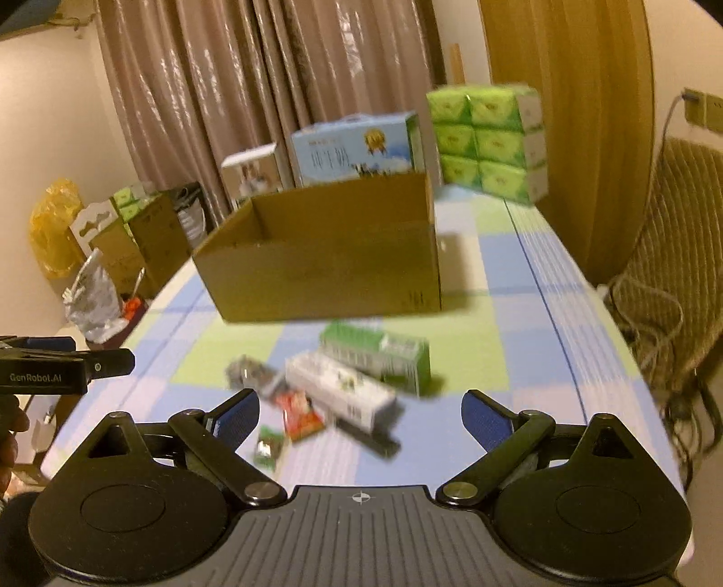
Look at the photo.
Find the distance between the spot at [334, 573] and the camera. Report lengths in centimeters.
3.8 cm

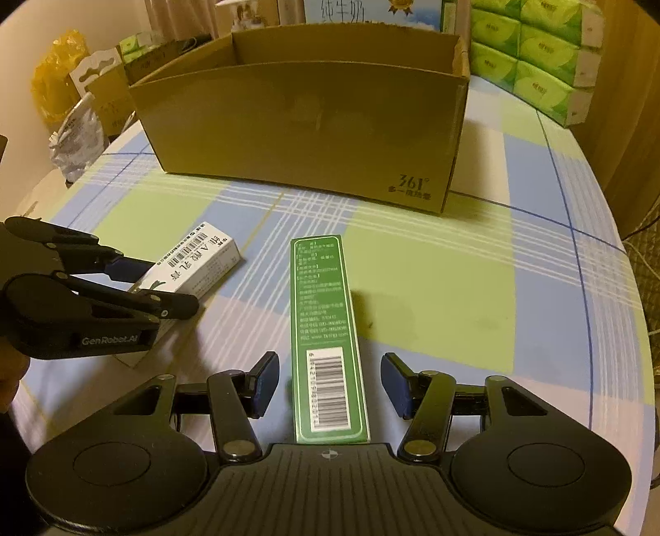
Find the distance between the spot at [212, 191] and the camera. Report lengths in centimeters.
31.1 cm

